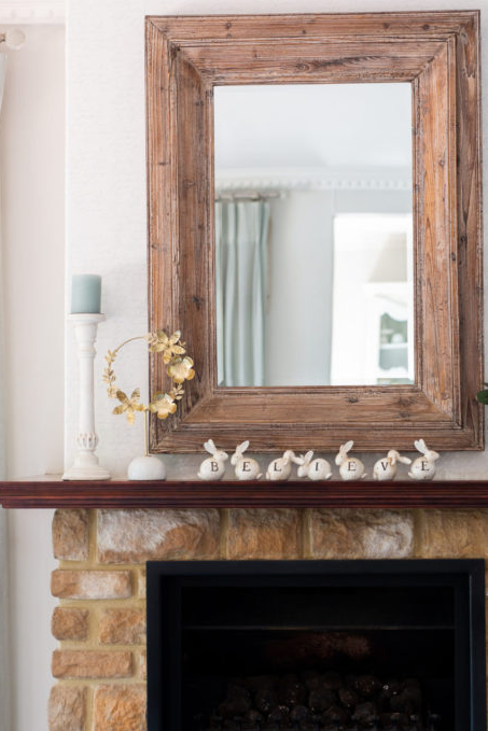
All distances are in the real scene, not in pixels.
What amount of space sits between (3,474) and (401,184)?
1.50 m

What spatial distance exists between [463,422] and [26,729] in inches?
66.5

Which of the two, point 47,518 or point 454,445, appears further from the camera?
point 47,518

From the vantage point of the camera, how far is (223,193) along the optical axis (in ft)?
8.88

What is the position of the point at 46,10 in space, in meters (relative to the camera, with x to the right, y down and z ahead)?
(-0.62, -1.13, 3.14)

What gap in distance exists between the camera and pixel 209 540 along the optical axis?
8.45ft

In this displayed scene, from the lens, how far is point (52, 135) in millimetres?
3160

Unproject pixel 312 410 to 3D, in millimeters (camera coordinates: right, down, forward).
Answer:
(189, 124, 2638)

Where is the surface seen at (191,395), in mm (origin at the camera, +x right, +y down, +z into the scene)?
(-144, 83, 2656)

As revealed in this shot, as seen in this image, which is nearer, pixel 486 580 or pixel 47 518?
pixel 486 580

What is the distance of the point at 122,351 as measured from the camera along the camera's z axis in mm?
2695

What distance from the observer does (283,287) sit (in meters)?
2.70

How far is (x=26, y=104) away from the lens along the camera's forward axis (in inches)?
125

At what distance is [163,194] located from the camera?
2681 millimetres

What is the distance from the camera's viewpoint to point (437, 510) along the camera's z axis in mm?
2545

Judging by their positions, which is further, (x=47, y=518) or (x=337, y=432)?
(x=47, y=518)

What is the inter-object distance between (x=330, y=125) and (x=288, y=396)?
761 mm

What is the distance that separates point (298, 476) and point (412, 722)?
805 mm

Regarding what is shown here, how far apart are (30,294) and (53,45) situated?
2.64 feet

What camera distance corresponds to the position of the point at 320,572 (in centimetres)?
254

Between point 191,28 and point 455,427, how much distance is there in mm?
1305
